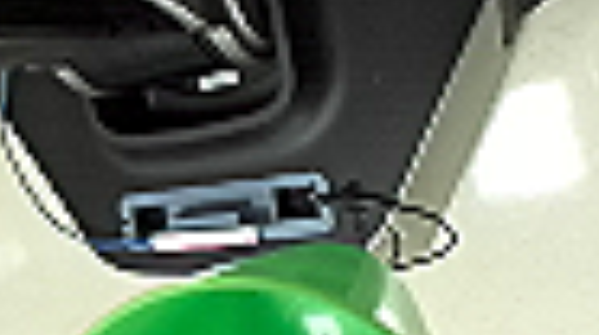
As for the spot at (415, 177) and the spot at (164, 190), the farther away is the spot at (164, 190).
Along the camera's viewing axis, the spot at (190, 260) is 54 cm out.
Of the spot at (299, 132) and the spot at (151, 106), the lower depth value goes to the spot at (299, 132).
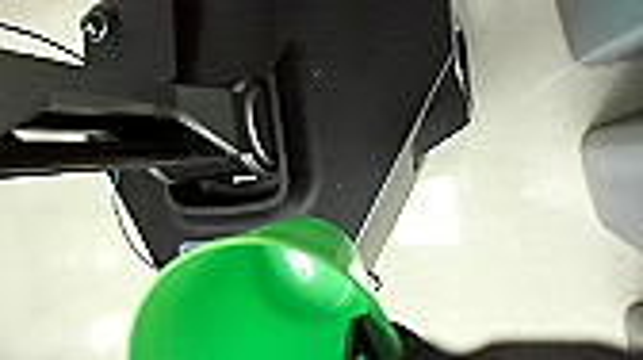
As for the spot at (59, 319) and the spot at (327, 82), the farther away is the spot at (59, 319).
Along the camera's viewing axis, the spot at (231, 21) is 56 cm out.
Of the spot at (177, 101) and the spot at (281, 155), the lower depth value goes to the spot at (177, 101).
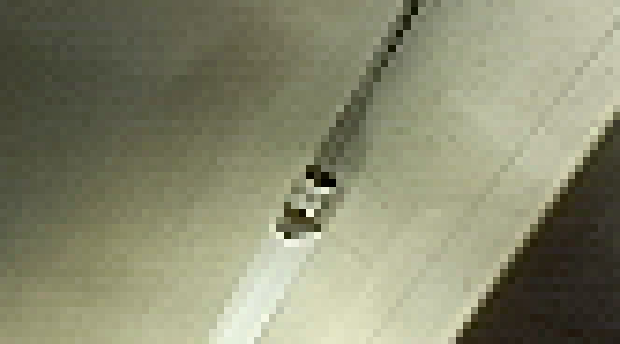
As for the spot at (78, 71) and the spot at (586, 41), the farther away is the spot at (586, 41).
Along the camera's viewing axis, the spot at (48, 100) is 25 cm out.
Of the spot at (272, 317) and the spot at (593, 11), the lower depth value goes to the spot at (593, 11).
